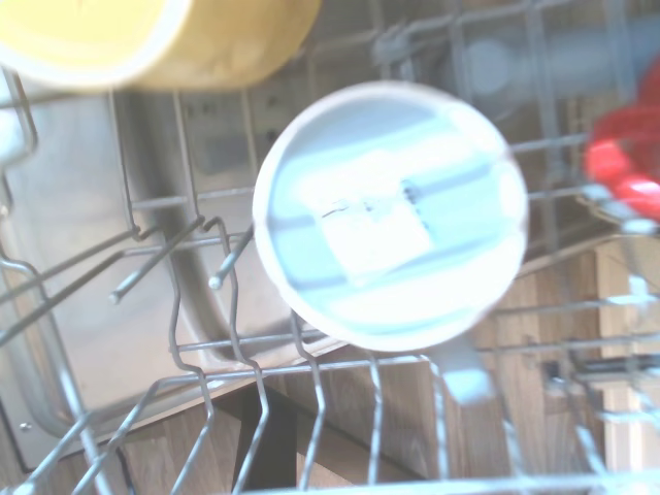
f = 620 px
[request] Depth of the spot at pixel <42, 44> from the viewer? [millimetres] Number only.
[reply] 183
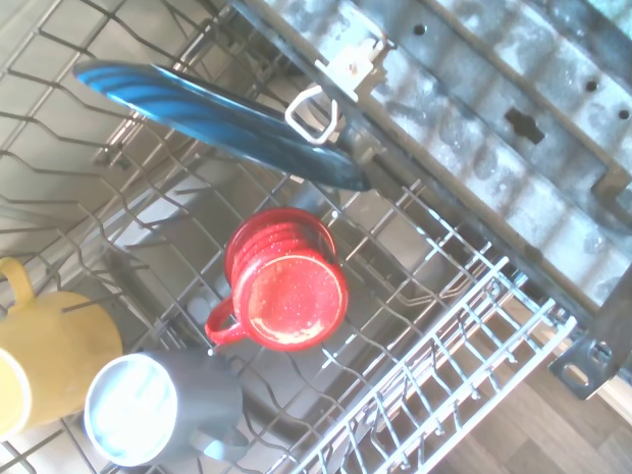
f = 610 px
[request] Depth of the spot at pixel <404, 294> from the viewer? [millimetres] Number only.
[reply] 516
